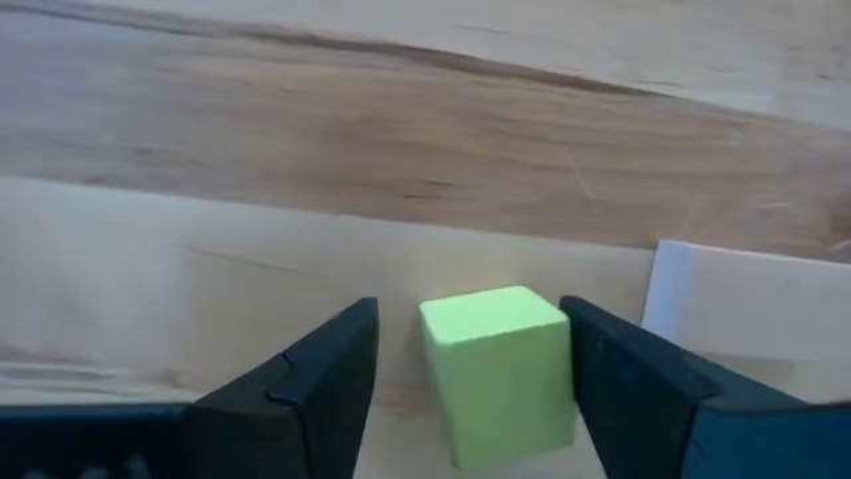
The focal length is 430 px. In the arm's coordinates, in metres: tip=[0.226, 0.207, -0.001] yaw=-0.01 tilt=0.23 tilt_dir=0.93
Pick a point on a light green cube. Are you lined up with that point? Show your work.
Light green cube: pixel (497, 331)
Spot straight below the gripper: (474, 314)
Offset right in the image ≈ 0.001 m
Offset up in the image ≈ 0.002 m
Image right, in the arm's axes = (cos(yaw), sin(yaw)) = (cos(-0.01), sin(-0.01)) = (1.000, -0.010)
Image up, in the arm's axes = (-sin(yaw), cos(yaw)) = (0.010, 1.000)
Move = offset right × image right + offset up × image up = 0.001 × (1.000, -0.010) + 0.002 × (0.010, 1.000) = (0.001, 0.002) m
Target = tip + move = (0.226, 0.207) + (0.001, 0.002) = (0.227, 0.209) m
Distance to move = √(0.001² + 0.002²) = 0.002 m
Lined up (within 0.02 m)? 0.002 < 0.02, so yes
